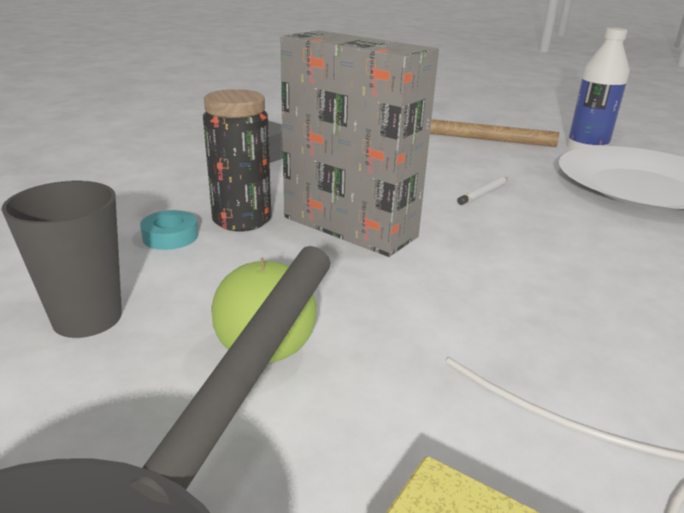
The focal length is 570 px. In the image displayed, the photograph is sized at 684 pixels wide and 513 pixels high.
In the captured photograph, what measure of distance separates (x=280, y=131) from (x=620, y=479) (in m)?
0.640

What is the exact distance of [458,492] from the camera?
0.312 meters

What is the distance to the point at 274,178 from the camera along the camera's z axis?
31.26 inches

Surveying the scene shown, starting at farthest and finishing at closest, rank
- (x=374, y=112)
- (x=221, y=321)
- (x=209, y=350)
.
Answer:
(x=374, y=112)
(x=209, y=350)
(x=221, y=321)

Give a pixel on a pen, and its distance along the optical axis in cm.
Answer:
(481, 190), 75.4 cm

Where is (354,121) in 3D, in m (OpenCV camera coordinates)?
(0.012, -0.134, 0.568)

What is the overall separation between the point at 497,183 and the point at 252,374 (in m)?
0.571

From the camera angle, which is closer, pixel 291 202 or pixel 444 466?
pixel 444 466

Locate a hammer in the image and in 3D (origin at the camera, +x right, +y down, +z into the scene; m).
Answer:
(495,132), at (0.255, -0.205, 0.951)

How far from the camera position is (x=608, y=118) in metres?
0.895

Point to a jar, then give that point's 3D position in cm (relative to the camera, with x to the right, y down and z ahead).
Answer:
[238, 158], at (-10.9, -10.3, 60.2)

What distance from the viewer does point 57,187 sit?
47.5 centimetres

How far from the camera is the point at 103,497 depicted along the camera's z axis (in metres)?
0.259

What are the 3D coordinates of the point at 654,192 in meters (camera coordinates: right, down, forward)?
(0.425, -0.087, 0.779)

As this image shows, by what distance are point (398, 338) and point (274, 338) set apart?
0.197m

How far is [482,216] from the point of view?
705 millimetres

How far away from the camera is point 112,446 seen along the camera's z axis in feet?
1.239

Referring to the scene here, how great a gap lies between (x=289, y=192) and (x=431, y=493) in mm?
421

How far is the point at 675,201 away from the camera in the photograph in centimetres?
75.5
